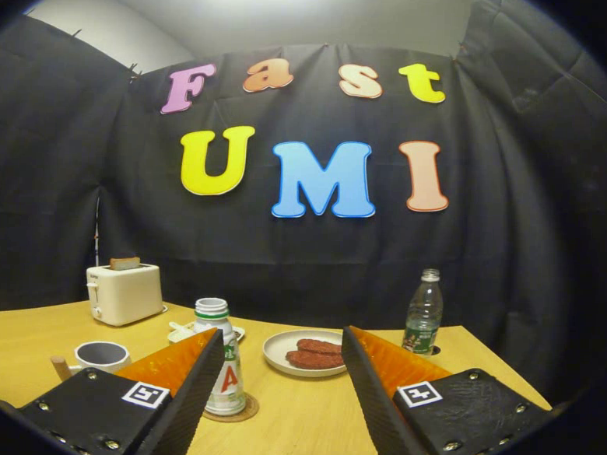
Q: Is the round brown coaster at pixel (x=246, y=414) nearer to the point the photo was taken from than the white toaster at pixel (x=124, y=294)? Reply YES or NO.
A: YES
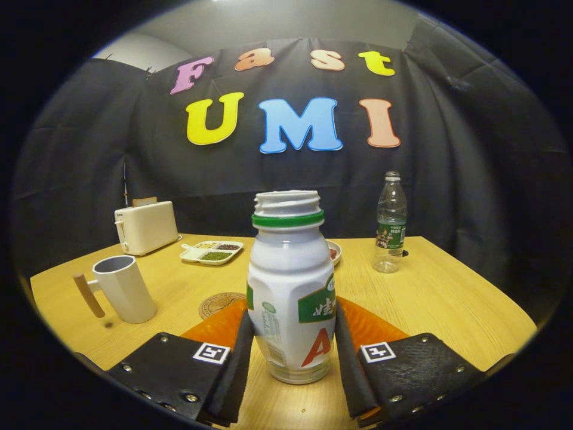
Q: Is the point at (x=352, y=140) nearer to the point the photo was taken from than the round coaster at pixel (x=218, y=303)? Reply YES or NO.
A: NO
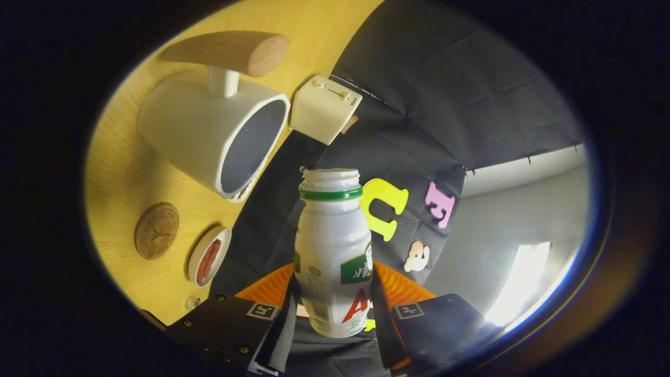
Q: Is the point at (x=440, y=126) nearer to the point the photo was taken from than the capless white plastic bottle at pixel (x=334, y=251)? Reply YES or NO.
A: NO
